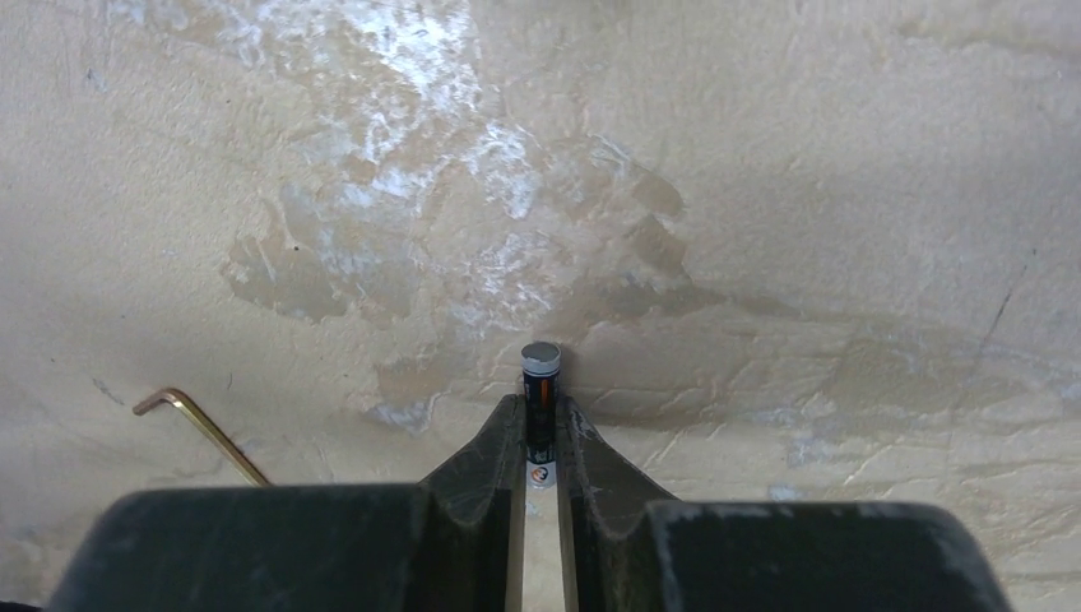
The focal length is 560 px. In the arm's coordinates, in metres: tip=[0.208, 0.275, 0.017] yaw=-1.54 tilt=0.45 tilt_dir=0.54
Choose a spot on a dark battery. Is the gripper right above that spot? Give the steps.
Dark battery: pixel (542, 351)
Where the gripper would land: (548, 401)
Gap right in the image ~ 0.001 m
Gap up in the image ~ 0.019 m
Image right, in the arm's axes = (cos(yaw), sin(yaw)) = (cos(-1.54), sin(-1.54)) = (0.031, -1.000)
Image up, in the arm's axes = (-sin(yaw), cos(yaw)) = (1.000, 0.031)
Move = gap right * image right + gap up * image up = 0.001 * (0.031, -1.000) + 0.019 * (1.000, 0.031) = (0.019, 0.000) m
Goal = tip + move = (0.208, 0.275) + (0.019, 0.000) = (0.227, 0.275) m
Length of the move = sqrt(0.019**2 + 0.000**2) = 0.019 m
Lined up (within 0.02 m)? 0.019 < 0.02, so yes
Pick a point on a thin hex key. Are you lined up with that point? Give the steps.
Thin hex key: pixel (170, 395)
Where the gripper would land: (548, 401)
Gap right in the image ~ -0.126 m
Gap up in the image ~ -0.014 m
Image right, in the arm's axes = (cos(yaw), sin(yaw)) = (cos(-1.54), sin(-1.54)) = (0.031, -1.000)
Image up, in the arm's axes = (-sin(yaw), cos(yaw)) = (1.000, 0.031)
Move = gap right * image right + gap up * image up = -0.126 * (0.031, -1.000) + (-0.014) * (1.000, 0.031) = (-0.018, 0.126) m
Goal = tip + move = (0.208, 0.275) + (-0.018, 0.126) = (0.190, 0.401) m
Length of the move = sqrt((-0.018)**2 + 0.126**2) = 0.127 m
Lined up (within 0.02 m)? 0.127 >= 0.02, so no
